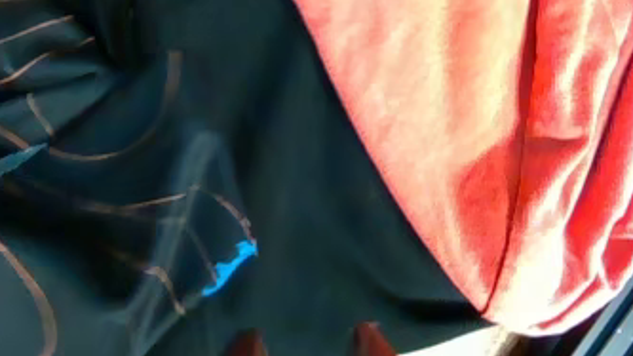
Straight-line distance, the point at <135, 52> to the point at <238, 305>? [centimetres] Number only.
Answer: 8.6
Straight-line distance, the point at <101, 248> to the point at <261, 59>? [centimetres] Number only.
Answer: 7.1
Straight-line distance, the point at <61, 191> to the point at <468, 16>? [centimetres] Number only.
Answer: 13.5
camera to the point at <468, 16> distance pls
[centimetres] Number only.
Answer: 19.7
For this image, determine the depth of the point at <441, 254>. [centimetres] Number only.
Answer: 21.2
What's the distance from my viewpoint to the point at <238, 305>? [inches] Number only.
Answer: 7.9
